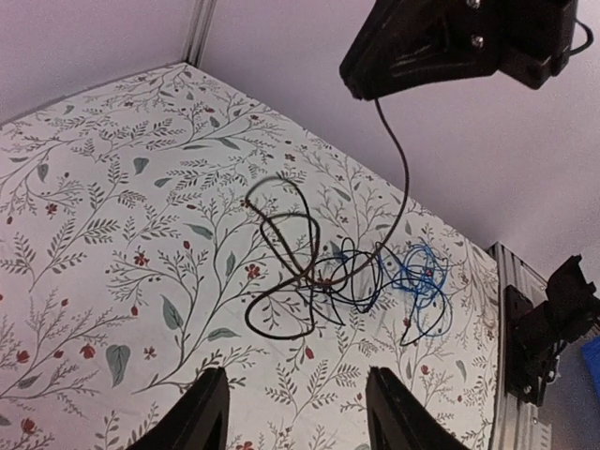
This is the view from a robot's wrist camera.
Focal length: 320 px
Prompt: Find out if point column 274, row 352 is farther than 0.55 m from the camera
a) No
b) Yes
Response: a

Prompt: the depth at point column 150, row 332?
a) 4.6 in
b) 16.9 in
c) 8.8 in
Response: c

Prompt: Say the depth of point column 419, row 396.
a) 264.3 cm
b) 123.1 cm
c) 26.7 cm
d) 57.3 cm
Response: c

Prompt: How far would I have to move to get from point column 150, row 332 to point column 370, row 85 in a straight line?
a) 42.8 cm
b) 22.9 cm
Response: b

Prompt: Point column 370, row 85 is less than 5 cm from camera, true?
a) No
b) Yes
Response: a

